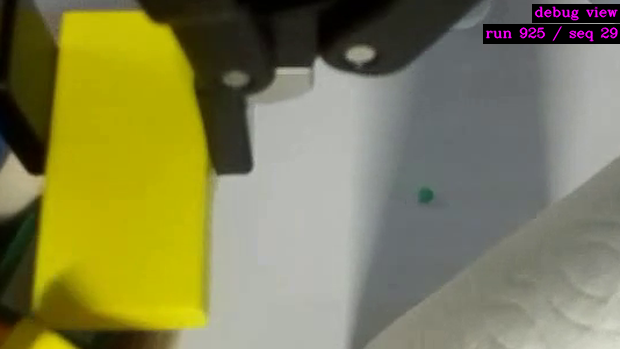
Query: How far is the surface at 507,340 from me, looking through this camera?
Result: 19.1 centimetres.
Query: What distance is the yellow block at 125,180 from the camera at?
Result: 16.0 centimetres.
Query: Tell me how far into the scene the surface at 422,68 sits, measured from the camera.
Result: 36.7 centimetres.
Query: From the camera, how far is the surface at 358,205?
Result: 30.4 centimetres.
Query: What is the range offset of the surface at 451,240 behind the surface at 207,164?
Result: 15.3 centimetres.
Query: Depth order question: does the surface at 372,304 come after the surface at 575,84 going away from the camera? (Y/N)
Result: N.
